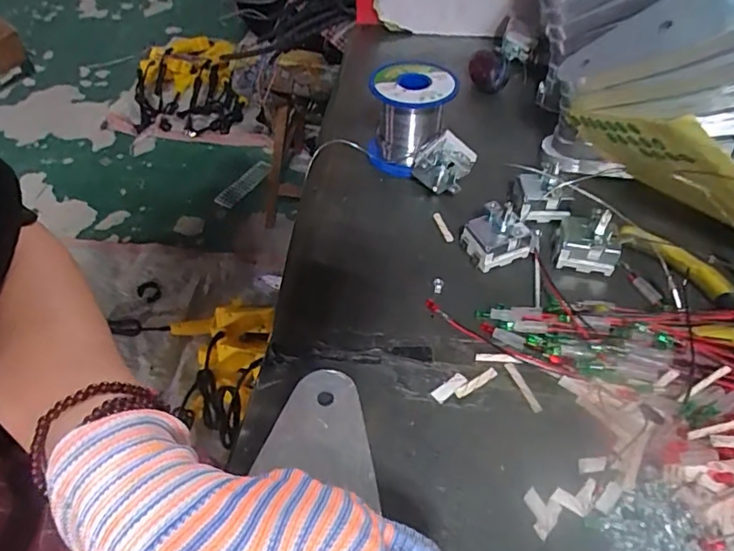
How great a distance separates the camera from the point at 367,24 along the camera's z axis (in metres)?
0.610

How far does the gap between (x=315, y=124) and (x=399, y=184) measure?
1380mm

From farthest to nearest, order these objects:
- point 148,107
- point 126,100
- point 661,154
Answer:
point 126,100
point 148,107
point 661,154

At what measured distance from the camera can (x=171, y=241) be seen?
145.4cm

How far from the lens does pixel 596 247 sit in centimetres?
33.9

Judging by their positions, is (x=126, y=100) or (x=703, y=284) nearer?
(x=703, y=284)

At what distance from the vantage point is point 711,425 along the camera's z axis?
0.257m

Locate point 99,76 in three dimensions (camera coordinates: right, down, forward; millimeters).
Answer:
(-1087, -807, 2133)

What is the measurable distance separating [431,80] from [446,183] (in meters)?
0.080

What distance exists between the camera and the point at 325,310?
1.085 ft

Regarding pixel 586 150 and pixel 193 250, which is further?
pixel 193 250

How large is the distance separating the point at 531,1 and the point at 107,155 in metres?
1.638

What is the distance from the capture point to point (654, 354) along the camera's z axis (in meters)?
0.277

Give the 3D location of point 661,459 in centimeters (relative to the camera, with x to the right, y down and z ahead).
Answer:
(14.5, 9.0, 25.8)

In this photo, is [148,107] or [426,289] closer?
[426,289]

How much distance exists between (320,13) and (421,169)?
369 millimetres

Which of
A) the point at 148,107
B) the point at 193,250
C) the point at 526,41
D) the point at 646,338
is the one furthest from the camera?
the point at 148,107

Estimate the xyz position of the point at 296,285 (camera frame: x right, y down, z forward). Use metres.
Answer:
(-0.046, 0.007, 0.345)

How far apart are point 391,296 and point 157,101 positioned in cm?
188.2

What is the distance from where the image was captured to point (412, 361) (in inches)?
11.89

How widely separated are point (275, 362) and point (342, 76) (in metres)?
0.363

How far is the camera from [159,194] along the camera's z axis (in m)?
1.641

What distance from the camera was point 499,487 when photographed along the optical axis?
25.5 centimetres
